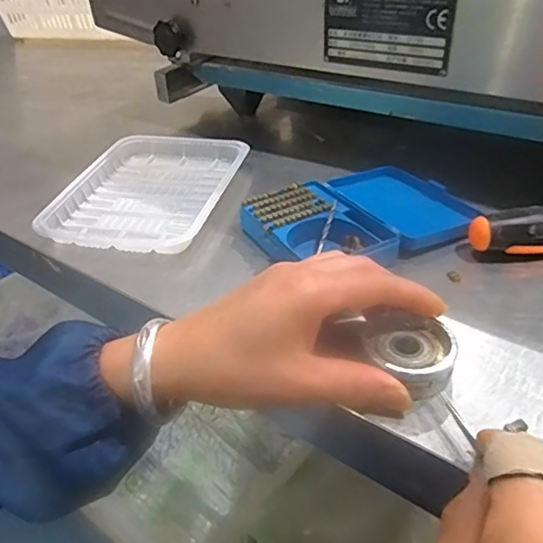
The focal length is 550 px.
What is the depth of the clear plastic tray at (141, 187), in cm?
47.4
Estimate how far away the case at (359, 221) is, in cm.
39.7
